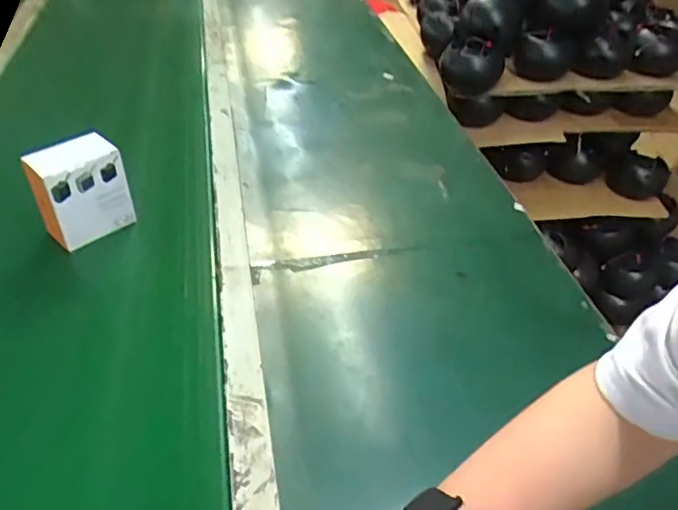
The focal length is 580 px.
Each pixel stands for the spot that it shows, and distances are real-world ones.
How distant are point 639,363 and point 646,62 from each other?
1.047m

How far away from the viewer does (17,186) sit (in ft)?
2.557

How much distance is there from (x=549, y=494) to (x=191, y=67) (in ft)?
3.543

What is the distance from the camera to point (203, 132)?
0.966 meters

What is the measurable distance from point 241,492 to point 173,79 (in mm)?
875

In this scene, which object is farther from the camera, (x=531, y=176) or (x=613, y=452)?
(x=531, y=176)

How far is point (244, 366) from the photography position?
0.595 metres

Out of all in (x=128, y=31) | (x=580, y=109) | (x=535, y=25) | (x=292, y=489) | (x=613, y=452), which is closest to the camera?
(x=613, y=452)

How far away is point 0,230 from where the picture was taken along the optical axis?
75.2 centimetres

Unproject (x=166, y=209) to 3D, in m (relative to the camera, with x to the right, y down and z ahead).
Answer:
(-0.241, -0.063, 0.807)

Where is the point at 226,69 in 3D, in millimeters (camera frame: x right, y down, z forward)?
(-225, -370, 1157)

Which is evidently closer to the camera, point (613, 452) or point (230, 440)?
point (613, 452)

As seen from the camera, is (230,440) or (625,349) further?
(230,440)

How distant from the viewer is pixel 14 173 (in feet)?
2.561

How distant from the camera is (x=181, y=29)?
131.4 centimetres

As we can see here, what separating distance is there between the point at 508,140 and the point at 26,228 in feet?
3.359

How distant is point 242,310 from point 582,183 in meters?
1.026

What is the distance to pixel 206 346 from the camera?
625 mm

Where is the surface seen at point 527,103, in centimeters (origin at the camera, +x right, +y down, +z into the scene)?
(39.0, -31.2, 119.4)

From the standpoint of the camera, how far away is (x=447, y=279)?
72.7cm

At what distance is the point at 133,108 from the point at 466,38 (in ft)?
2.145

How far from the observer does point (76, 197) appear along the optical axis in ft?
2.318

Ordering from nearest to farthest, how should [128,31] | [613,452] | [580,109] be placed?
[613,452]
[580,109]
[128,31]
